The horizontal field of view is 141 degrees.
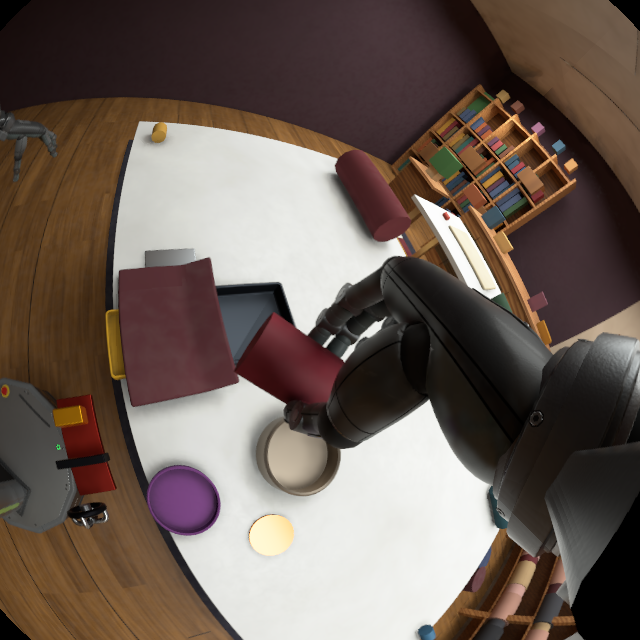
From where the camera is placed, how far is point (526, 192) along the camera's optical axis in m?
2.549

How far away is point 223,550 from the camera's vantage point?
0.342 meters

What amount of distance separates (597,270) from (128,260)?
463.5cm

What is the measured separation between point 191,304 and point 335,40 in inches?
136.32

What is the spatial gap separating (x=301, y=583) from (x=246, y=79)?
3836mm

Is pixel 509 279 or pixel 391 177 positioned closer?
pixel 509 279

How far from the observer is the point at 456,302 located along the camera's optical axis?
0.080m

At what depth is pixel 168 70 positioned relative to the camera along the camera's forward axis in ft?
4.870

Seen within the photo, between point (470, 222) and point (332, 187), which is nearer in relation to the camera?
point (332, 187)

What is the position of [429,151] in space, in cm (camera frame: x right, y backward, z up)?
(176.1, -331.0, 270.9)

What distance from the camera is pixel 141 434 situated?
0.370 m

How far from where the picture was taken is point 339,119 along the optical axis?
300.0cm

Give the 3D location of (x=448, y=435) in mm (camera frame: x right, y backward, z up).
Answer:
(38, -65, -34)

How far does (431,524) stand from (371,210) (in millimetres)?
1183

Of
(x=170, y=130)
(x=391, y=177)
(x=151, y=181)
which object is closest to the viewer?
(x=151, y=181)

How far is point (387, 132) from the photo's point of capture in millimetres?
3435

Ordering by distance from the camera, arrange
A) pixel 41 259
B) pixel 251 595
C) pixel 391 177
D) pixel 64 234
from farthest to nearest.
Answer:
pixel 391 177
pixel 64 234
pixel 41 259
pixel 251 595

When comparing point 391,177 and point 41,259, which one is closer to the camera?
point 41,259

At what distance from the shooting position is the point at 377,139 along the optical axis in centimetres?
355.4

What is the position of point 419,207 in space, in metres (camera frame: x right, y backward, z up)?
(0.745, -1.723, 0.842)

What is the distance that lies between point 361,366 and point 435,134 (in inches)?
185.53

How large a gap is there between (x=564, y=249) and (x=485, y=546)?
386.7cm

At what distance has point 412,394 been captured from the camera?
3.33 inches
